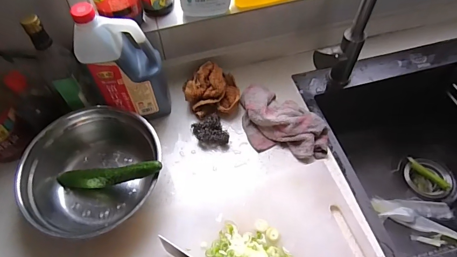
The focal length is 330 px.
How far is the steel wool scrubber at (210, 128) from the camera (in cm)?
69.1
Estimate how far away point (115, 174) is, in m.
0.597
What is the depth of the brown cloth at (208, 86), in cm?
72.3
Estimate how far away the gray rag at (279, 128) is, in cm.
67.7
